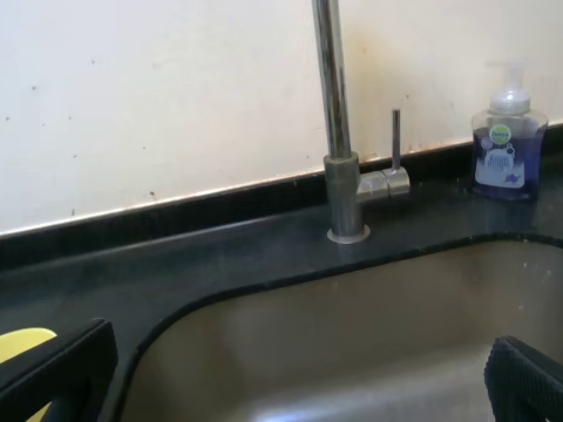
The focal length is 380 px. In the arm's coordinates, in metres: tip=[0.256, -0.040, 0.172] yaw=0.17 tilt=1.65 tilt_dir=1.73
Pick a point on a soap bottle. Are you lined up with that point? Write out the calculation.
Soap bottle: pixel (509, 148)
Spot straight below the gripper: below the image
Error right in the image ≈ 0.151 m
Error up in the image ≈ 0.255 m
Image right, in the arm's axes = (cos(yaw), sin(yaw)) = (cos(0.17), sin(0.17)) = (0.986, 0.169)
Image up, in the arm's axes = (-sin(yaw), cos(yaw)) = (-0.169, 0.986)
Move = error right * image right + error up * image up = 0.151 * (0.986, 0.169) + 0.255 * (-0.169, 0.986) = (0.106, 0.277) m
New position = tip + move = (0.256, -0.040) + (0.106, 0.277) = (0.362, 0.237) m
Length of the move = sqrt(0.106^2 + 0.277^2) = 0.297 m
Lined up (within 0.02 m)? 0.297 >= 0.02, so no
